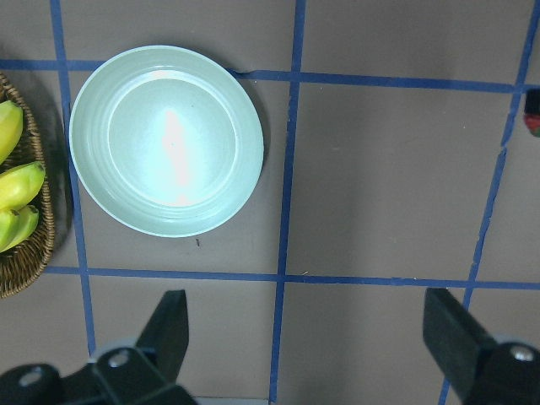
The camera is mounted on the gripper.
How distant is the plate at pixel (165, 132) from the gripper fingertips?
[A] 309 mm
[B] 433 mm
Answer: [A]
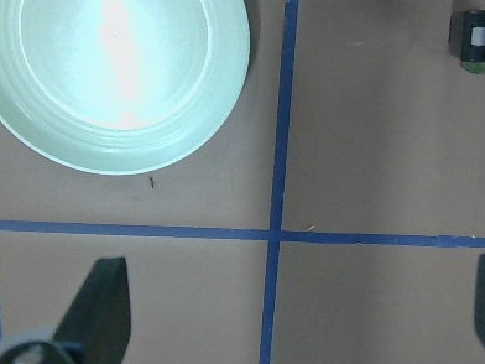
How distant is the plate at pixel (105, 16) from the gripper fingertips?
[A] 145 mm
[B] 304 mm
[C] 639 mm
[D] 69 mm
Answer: [B]
